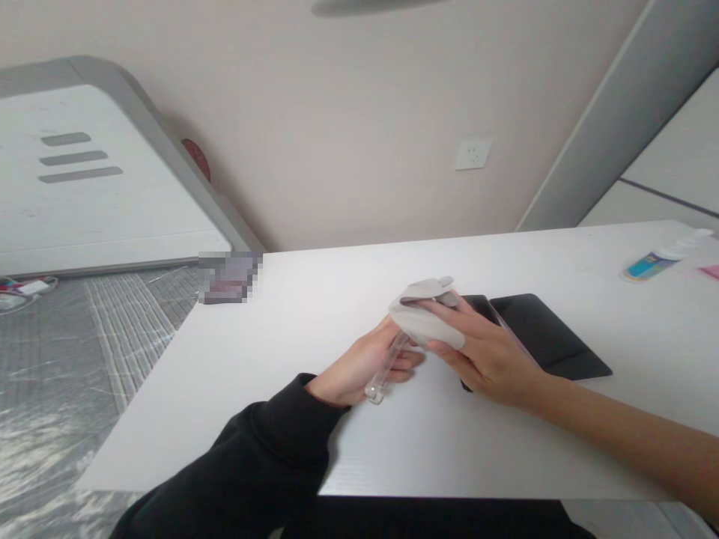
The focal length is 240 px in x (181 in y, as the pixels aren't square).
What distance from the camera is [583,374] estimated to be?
0.258 meters

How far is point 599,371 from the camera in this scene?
258 millimetres

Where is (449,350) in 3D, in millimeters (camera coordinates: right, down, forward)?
(77, 92, 202)

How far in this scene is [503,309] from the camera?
0.336m

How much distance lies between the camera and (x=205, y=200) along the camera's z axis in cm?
63.6

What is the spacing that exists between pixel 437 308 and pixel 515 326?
0.514ft

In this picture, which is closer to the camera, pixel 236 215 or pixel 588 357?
pixel 588 357

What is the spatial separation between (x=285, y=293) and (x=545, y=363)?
38.3 cm

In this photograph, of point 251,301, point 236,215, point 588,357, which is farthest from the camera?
point 236,215

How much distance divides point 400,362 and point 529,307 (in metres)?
0.217

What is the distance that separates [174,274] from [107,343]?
0.958 feet

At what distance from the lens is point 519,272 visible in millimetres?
404

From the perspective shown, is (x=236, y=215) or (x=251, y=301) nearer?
(x=251, y=301)

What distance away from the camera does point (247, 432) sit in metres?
0.201

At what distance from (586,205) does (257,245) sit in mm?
1016

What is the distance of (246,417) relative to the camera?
0.214 metres

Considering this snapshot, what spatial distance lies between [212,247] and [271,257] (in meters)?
0.394

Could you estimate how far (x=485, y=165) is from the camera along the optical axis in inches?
29.10

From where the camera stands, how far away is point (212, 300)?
1.353 ft

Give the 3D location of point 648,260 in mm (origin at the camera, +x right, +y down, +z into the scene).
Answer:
(392, -15, 328)

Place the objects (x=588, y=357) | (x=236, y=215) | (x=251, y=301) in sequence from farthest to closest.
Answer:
(x=236, y=215) → (x=251, y=301) → (x=588, y=357)

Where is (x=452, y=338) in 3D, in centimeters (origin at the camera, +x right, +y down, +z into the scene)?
(7.9, 7.8, 20.2)

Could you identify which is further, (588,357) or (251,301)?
(251,301)
